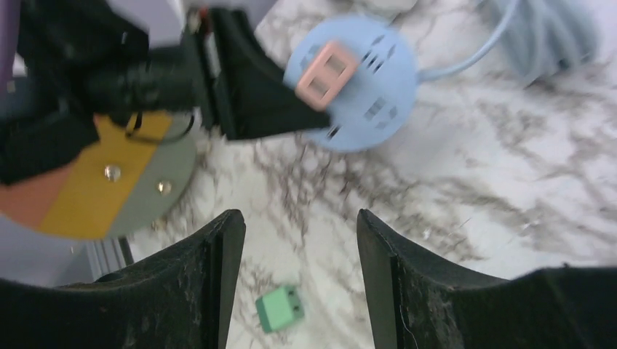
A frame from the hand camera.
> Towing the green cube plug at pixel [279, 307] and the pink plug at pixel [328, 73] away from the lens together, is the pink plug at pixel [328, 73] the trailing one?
Yes
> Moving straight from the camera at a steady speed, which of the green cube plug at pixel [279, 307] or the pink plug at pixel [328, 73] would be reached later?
The green cube plug
